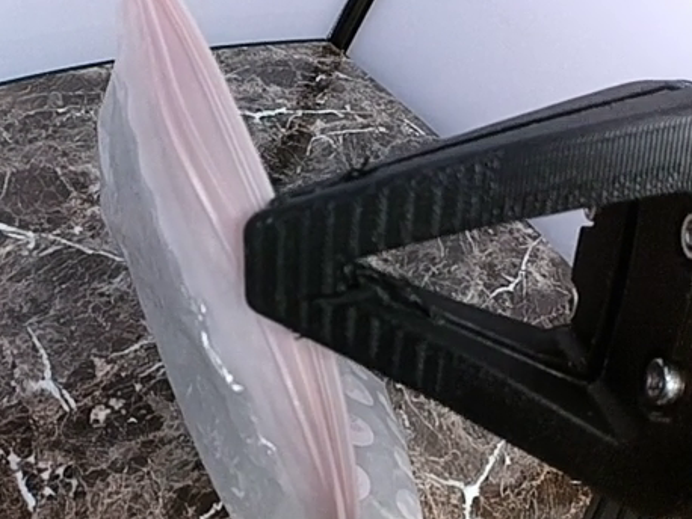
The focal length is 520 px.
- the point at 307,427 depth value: 8.9 centimeters
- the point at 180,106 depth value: 8.2 centimeters
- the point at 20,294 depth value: 32.7 centimeters
